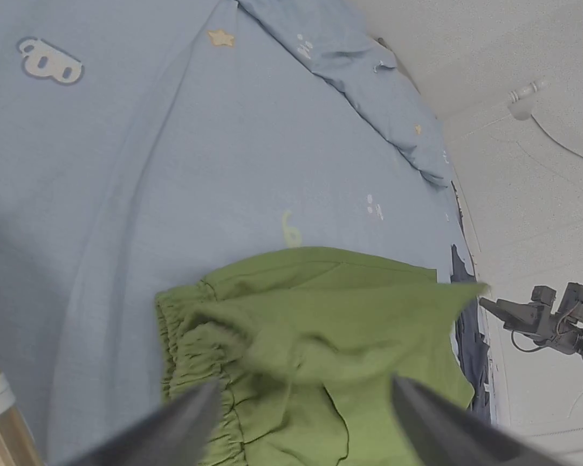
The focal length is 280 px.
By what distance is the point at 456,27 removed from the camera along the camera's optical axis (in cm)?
114.8

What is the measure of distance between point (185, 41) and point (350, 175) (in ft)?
0.86

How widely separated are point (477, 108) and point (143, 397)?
1.49 metres

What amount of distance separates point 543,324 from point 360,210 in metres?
0.38

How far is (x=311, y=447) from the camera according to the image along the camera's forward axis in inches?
5.27

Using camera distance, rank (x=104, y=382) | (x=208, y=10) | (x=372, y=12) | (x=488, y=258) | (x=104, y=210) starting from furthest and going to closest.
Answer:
1. (x=372, y=12)
2. (x=488, y=258)
3. (x=208, y=10)
4. (x=104, y=210)
5. (x=104, y=382)

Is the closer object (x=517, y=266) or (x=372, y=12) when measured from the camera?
(x=517, y=266)

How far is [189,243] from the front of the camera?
0.18 metres

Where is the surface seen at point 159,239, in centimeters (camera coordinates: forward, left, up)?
(16.3, 8.1, -0.4)

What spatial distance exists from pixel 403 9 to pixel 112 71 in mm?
1542

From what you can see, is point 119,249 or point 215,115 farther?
point 215,115

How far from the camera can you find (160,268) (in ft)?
0.52

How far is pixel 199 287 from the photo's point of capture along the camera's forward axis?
5.90 inches

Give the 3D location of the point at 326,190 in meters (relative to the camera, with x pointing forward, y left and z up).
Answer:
(0.323, -0.040, 0.050)

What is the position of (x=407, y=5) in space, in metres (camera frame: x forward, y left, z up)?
(1.091, -0.563, 1.143)

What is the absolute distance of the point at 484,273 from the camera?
34.77 inches

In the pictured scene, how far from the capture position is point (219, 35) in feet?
0.90

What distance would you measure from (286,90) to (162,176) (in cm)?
23.1

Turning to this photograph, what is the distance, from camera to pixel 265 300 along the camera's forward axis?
0.17 metres

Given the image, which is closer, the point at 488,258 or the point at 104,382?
the point at 104,382

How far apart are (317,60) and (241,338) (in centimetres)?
44.2

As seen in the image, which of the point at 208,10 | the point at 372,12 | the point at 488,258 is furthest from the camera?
the point at 372,12

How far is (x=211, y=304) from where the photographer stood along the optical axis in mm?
143
